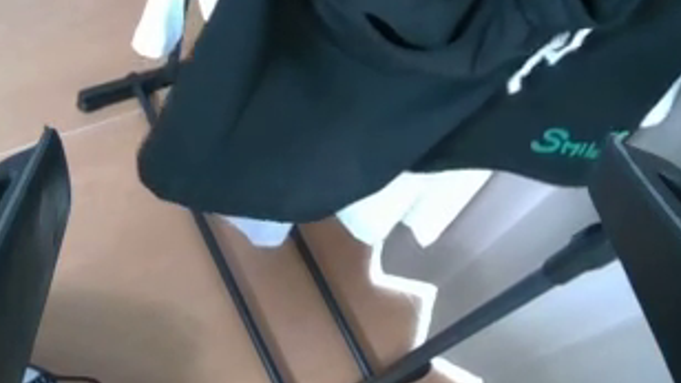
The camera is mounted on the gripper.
### Is point (111, 255) less than 2 ft from the camera?
[A] No
[B] Yes
A

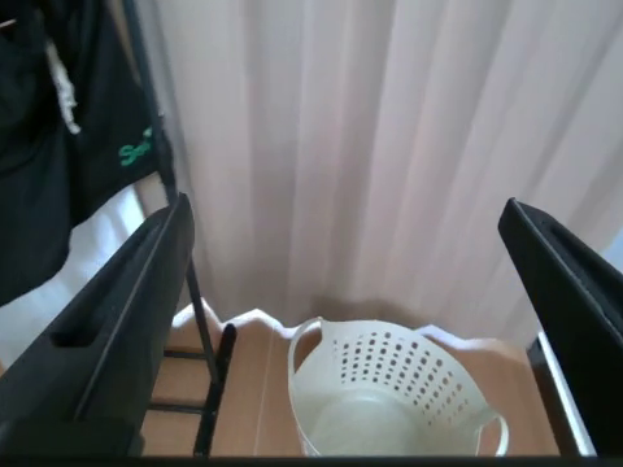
### Is point (194, 409) less than 2 ft from the camera?
[A] No
[B] Yes
A

